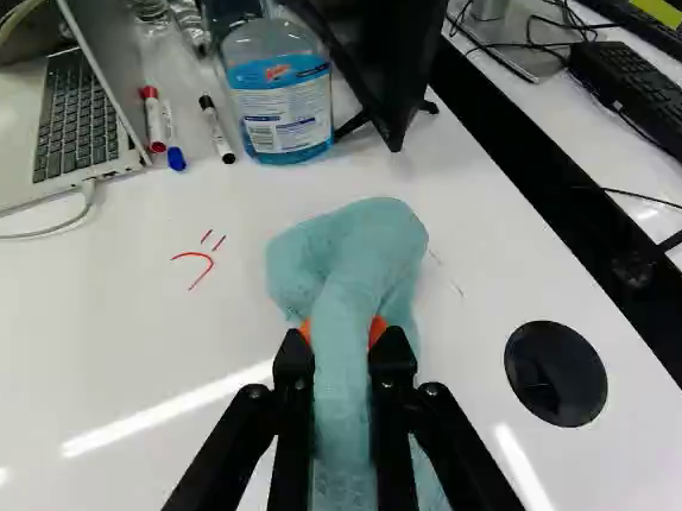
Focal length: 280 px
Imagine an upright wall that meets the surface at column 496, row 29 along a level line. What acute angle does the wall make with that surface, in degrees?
88
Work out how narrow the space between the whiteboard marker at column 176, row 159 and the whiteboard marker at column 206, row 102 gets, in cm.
3.7
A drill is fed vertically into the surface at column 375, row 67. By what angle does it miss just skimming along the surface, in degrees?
3
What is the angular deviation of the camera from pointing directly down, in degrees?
26
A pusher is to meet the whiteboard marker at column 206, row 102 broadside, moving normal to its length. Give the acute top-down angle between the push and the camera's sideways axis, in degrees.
22
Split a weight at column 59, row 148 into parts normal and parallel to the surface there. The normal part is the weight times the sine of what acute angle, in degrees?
89
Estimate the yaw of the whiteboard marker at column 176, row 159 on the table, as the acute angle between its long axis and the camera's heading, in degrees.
22
